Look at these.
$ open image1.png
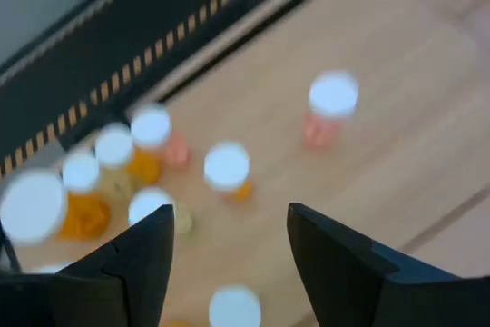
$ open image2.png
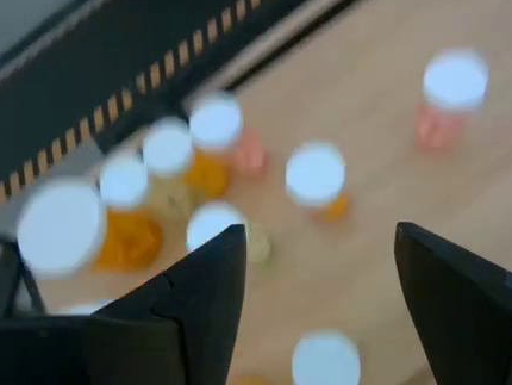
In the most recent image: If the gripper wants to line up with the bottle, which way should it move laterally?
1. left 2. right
2
